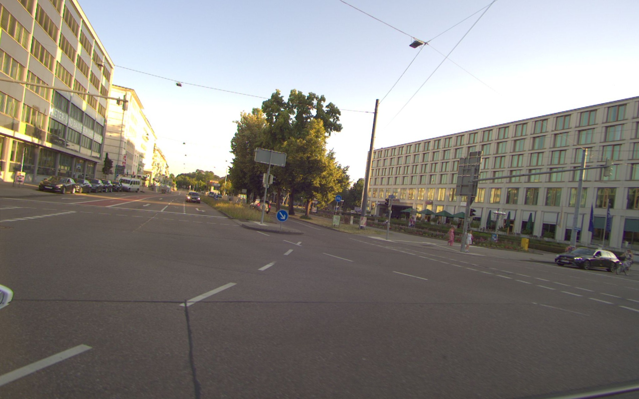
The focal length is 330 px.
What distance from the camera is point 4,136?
102 ft

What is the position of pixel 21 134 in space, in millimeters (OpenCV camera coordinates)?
(-29736, -7090, 32582)

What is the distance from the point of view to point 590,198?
51348 millimetres

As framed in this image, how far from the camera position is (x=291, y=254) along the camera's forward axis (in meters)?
10.1

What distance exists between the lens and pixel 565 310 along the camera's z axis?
699 centimetres

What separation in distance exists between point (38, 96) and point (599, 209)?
7548cm

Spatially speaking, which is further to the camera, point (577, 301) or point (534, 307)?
point (577, 301)

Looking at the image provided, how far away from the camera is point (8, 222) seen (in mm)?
9235

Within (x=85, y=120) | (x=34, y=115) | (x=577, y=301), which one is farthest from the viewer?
(x=85, y=120)

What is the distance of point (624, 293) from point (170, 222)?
17795 mm

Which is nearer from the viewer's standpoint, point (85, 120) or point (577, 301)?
point (577, 301)

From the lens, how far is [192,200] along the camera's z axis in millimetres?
44787

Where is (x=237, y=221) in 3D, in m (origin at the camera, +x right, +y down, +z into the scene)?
(-5.38, 0.82, 21.26)

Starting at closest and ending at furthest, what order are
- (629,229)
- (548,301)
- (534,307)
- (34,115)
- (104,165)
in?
(534,307) → (548,301) → (34,115) → (629,229) → (104,165)

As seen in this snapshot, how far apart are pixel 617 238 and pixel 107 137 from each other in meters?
99.0

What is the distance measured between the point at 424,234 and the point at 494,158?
4534cm

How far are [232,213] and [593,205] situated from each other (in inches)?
1933

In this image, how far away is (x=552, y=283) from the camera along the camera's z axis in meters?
11.3

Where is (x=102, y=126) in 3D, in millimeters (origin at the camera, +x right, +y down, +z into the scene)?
(-41519, -14978, 62443)

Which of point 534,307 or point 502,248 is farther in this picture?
point 502,248

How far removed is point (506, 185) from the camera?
2560 inches

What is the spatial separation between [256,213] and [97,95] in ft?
41.7

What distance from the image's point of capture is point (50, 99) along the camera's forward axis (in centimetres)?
3865
